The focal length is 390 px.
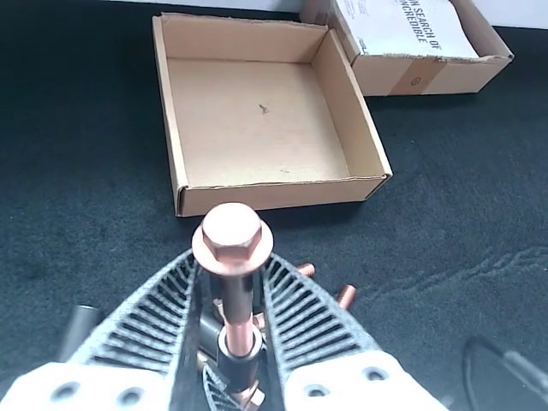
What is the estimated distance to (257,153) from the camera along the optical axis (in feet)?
0.999

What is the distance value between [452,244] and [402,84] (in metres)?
0.160

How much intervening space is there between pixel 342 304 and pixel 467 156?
22.8 centimetres

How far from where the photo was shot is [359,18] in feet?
1.205

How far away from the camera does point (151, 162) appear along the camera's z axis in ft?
0.908

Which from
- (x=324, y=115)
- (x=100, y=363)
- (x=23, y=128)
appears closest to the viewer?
(x=100, y=363)

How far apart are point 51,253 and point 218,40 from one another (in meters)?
0.211

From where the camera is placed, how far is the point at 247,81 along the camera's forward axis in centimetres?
34.0

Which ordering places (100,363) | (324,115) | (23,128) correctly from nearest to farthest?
(100,363)
(23,128)
(324,115)

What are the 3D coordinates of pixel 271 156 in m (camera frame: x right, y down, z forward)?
(0.004, -0.035, 0.307)

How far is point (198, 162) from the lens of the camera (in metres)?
0.281

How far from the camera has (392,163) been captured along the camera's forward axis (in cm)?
35.4

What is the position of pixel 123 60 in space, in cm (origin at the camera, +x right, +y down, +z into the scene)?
(-11.5, -11.3, 31.5)

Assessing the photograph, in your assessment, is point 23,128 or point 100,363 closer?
point 100,363

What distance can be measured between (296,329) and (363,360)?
1.7 cm

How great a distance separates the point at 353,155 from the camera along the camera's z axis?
0.323 meters

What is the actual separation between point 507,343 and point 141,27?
0.394 meters

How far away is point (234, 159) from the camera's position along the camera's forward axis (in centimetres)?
29.4

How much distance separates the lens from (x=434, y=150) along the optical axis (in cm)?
38.2

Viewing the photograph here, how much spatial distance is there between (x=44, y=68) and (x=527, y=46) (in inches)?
23.51

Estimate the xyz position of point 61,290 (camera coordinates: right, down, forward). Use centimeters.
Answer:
(-11.6, 5.1, 22.1)

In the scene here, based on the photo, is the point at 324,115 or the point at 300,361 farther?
the point at 324,115

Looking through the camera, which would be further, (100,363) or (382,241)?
(382,241)
